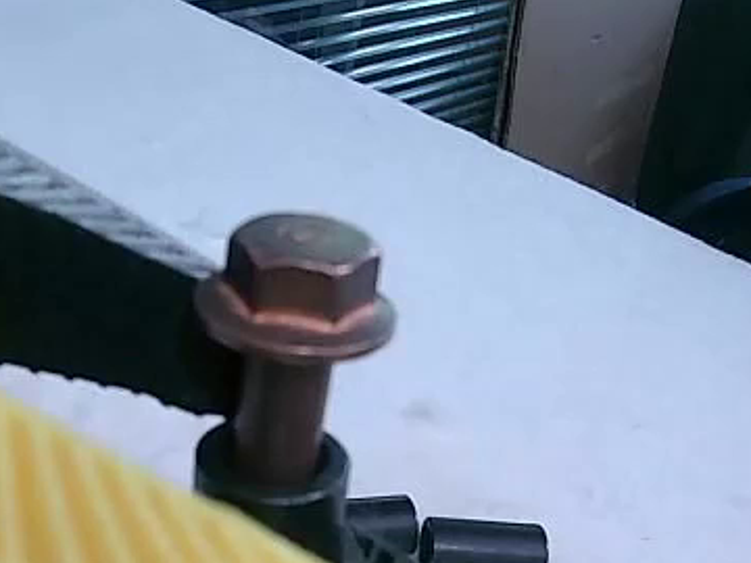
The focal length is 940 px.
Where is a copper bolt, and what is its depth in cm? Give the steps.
Location: (295, 303)
Opposite edges: (247, 359), (392, 323)
Apparent size = sqrt((392 - 247)^2 + (359 - 323)^2) = 149 px
Real size ≈ 1.6 cm
Depth = focal length * real size / apparent size = 940 * 1.6 / 149 = 10.1 cm
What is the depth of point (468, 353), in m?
0.380
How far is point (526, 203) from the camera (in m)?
0.500
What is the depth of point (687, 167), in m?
1.610
